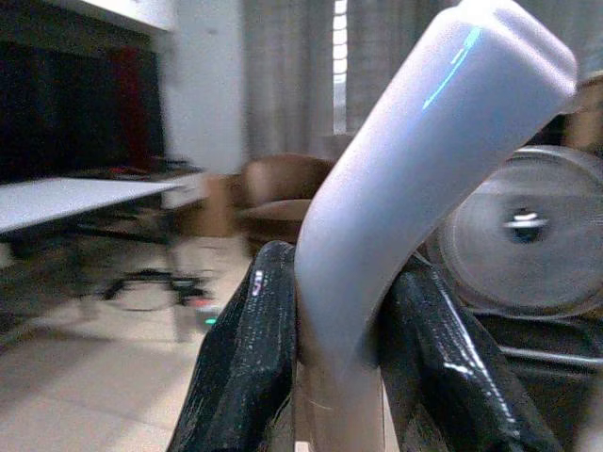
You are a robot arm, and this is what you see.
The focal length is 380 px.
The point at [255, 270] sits 7.4 centimetres from the camera.
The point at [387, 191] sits 6.4 centimetres from the camera.
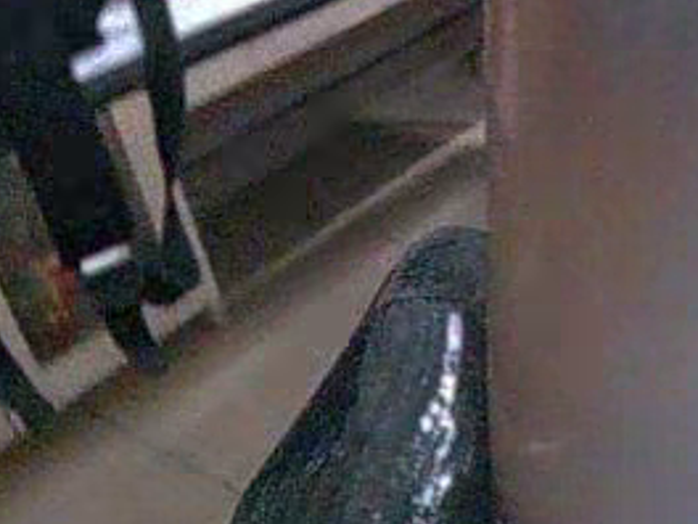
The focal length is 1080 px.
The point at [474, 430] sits 6.6 centimetres from the camera.
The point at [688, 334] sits 5.3 centimetres from the camera.
